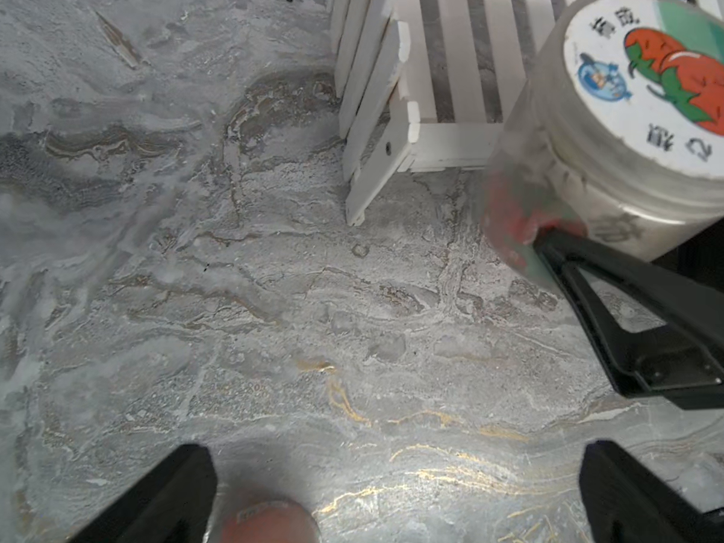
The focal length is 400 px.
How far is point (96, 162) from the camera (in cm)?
29.3
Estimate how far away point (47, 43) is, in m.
0.299
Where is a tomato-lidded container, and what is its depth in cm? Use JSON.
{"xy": [650, 134], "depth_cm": 13.3}
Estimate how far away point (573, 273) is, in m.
0.162
